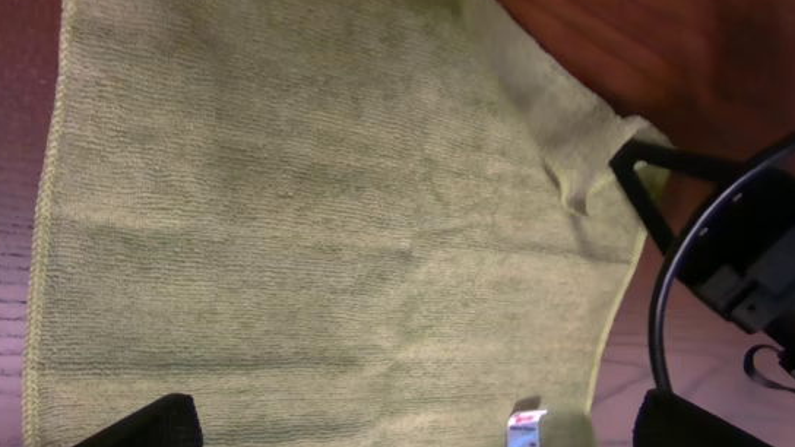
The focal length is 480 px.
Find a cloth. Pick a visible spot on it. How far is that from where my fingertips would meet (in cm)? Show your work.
Where the fingertips would meet: pixel (404, 414), depth ≈ 9.5 cm
Cloth: pixel (328, 260), depth ≈ 22.9 cm
Ahead = object depth − fingertip depth = 22.9 − 9.5 = 13.4 cm
Right of the fingertips ≈ -3.8 cm
Down from the fingertips ≈ -2.7 cm
Straight-line distance = √(ahead² + right² + down²) = √(13.4² + (-3.8)² + (-2.7)²) = 14.2 cm
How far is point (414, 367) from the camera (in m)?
0.265
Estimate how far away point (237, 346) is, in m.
0.220
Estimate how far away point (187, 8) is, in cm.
18.1
